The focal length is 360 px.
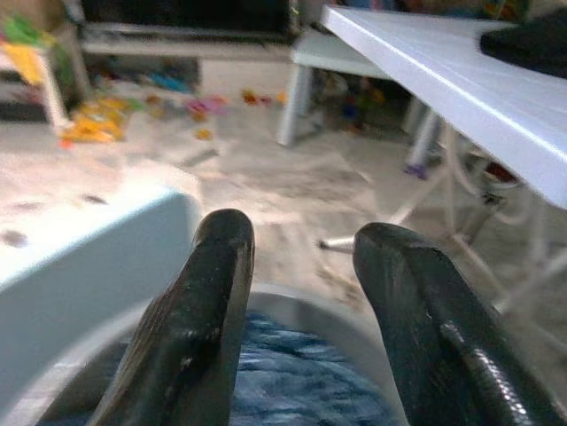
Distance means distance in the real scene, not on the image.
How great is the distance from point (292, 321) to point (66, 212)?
115.6cm

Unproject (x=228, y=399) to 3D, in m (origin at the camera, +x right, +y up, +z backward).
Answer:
(-0.011, -0.035, -0.067)

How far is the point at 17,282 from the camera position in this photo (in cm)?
28.7

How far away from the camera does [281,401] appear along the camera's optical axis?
0.931ft

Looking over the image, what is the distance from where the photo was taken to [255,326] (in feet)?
1.228

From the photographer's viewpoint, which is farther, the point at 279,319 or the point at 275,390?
the point at 279,319

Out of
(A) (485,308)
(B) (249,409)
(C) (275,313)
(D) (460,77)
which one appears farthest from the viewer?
(D) (460,77)

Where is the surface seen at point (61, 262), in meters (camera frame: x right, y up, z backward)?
(-0.196, -0.041, -0.313)

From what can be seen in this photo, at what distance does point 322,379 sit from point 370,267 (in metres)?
0.278

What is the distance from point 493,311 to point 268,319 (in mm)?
338

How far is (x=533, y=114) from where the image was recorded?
17.81 inches

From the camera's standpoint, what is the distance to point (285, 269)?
1.200 meters

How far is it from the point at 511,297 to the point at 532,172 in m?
0.660

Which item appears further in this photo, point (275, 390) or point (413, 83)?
point (413, 83)

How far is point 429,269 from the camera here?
0.070 m

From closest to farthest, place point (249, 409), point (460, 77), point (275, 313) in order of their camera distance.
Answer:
point (249, 409)
point (275, 313)
point (460, 77)

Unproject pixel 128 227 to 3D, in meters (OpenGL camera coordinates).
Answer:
(-0.159, -0.013, -0.363)

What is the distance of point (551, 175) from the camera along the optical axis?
0.381m

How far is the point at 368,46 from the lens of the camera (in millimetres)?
764

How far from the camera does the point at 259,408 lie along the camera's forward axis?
0.273 metres

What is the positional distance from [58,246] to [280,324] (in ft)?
0.737

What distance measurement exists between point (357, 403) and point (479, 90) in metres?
0.445

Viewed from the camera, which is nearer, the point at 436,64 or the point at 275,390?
the point at 275,390
